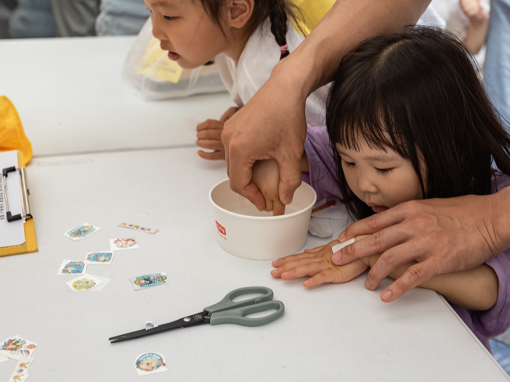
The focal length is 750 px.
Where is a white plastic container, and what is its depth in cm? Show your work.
Location: (258, 224)
Opposite edges: (215, 220), (308, 227)
Size in the image = sqrt((308 - 215)^2 + (227 - 220)^2) = 93 px
Actual size ≈ 11.8 cm
Distance from the camera = focal length * actual size / size in the image = 750 * 11.8 / 93 = 95.2 cm
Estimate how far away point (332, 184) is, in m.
1.136
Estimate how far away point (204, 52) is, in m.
1.304
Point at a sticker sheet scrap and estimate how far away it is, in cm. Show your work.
Location: (83, 283)
Opposite edges: (66, 285), (102, 280)
Size in the image = sqrt((102 - 66)^2 + (285 - 280)^2) = 36 px
Actual size ≈ 4.3 cm
Distance from the camera = focal length * actual size / size in the image = 750 * 4.3 / 36 = 89.6 cm
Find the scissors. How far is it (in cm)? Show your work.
Location: (222, 313)
Opposite edges: (108, 340), (280, 301)
Size in the image = sqrt((280 - 108)^2 + (340 - 301)^2) = 176 px
Actual size ≈ 19.9 cm
Distance from the camera = focal length * actual size / size in the image = 750 * 19.9 / 176 = 84.8 cm
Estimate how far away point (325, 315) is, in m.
0.859
